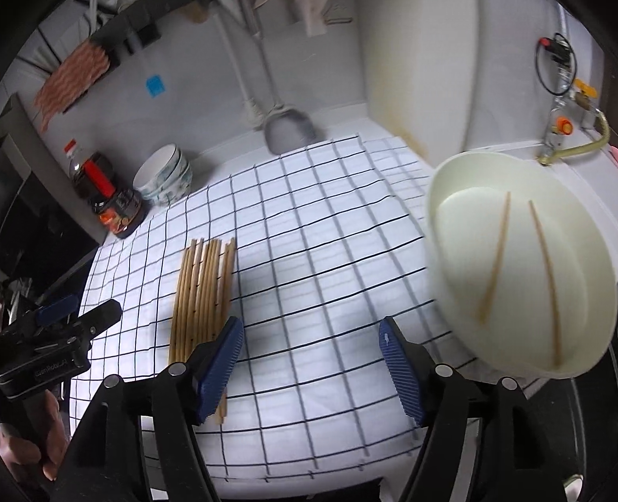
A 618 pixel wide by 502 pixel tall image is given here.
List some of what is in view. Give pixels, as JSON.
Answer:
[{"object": "basin", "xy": [585, 351]}]

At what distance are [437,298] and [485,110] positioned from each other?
0.992 feet

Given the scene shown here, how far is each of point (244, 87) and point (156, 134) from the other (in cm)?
20.7

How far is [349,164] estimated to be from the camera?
1.244 ft

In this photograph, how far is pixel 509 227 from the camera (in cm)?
23.2

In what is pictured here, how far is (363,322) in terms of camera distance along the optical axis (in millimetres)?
236

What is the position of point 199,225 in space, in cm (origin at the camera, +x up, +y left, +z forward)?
(4.6, 18.4, 37.9)

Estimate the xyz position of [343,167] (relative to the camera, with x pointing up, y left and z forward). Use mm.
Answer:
(139, -56, 380)

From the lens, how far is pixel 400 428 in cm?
16.3

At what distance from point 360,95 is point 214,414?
61.8 centimetres

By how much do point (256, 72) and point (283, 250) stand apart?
1.157ft

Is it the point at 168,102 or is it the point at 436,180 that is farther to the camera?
the point at 168,102

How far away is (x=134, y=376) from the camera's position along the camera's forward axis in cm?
24.0

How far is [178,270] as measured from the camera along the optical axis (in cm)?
33.1

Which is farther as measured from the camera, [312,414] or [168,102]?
[168,102]

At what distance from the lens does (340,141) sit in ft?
1.28

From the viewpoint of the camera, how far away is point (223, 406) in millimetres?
207

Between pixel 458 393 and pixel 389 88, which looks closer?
pixel 458 393
